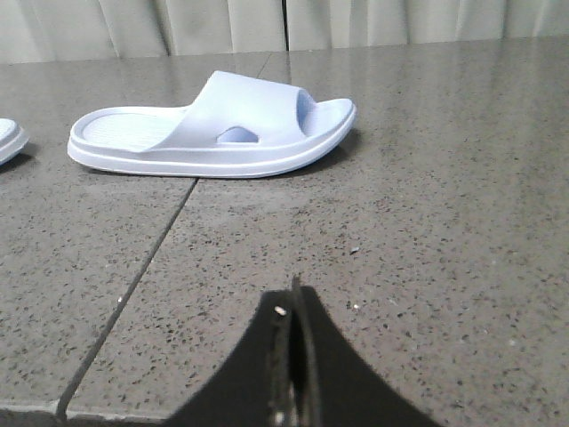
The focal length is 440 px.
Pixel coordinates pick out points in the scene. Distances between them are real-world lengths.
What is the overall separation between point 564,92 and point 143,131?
15.97 inches

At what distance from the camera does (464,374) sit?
0.565ft

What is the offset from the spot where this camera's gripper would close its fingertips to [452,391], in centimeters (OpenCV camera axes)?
(6.1, 3.9, 5.0)

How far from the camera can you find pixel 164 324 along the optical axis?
207 mm

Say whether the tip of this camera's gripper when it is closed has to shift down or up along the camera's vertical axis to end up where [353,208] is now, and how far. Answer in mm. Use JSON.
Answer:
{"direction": "up", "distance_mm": 29}

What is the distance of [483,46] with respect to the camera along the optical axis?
24.94 inches

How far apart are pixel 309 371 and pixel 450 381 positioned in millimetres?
118

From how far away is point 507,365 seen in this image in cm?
17.4

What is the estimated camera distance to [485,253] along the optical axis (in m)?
0.234

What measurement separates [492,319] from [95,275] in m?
0.202

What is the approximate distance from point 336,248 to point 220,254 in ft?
0.219

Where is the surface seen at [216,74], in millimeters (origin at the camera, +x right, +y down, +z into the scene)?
(-54, -106, 362)

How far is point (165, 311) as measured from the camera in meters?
0.214

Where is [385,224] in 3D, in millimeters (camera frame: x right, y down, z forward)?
(63, 13, 265)

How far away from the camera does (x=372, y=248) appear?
245 mm

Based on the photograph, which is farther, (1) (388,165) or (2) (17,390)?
(1) (388,165)

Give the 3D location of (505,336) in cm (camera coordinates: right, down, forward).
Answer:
(9.4, 5.6, 18.6)

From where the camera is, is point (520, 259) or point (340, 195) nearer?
point (520, 259)

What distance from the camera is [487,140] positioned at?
0.356 m

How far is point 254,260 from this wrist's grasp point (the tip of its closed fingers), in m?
0.129

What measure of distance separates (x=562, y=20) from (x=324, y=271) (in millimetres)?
651

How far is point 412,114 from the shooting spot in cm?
42.2

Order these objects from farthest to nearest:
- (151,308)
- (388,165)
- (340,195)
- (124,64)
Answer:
(124,64)
(388,165)
(340,195)
(151,308)

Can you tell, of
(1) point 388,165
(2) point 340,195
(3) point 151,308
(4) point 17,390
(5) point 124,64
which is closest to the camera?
(4) point 17,390

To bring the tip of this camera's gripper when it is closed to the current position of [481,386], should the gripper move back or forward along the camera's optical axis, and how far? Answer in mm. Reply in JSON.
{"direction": "forward", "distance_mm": 50}
